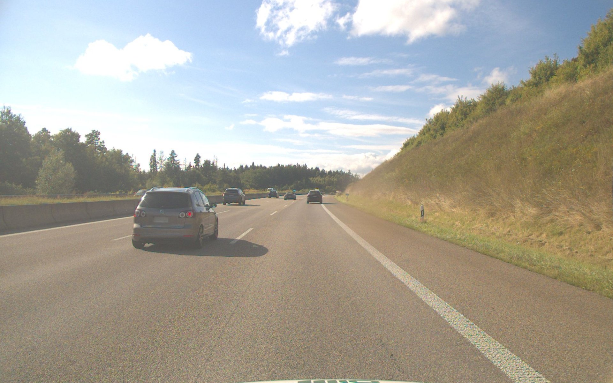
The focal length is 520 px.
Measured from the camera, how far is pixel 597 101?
27.3 meters

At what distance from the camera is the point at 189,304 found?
23.0ft

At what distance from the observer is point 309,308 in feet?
22.1

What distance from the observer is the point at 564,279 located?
947 cm

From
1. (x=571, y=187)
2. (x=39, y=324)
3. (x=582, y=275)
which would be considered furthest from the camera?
(x=571, y=187)

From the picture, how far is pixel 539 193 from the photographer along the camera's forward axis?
18.3 m

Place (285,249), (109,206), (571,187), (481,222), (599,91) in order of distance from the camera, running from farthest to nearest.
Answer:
(599,91)
(109,206)
(481,222)
(571,187)
(285,249)

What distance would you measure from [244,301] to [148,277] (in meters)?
2.75

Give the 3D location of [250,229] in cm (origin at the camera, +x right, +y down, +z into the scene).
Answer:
(-249, 156, 2091)

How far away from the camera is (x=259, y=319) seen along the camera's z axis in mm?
6264

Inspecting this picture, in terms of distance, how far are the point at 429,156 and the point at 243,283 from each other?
2306 inches

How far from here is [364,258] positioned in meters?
12.0

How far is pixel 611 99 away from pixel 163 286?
26.0 metres

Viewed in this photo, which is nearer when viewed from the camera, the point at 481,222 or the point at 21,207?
the point at 21,207

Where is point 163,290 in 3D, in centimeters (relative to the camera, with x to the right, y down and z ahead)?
(-231, 152, 803)

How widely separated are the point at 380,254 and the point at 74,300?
7.43 metres

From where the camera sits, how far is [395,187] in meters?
53.2

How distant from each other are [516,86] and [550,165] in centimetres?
5431

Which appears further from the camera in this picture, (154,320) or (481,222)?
(481,222)

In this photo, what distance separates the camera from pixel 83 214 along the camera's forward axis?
80.9 feet

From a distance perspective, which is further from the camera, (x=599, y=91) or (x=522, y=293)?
(x=599, y=91)

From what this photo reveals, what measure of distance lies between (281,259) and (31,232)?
11.0 metres

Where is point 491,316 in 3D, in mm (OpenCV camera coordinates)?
(2246, 1529, 6446)
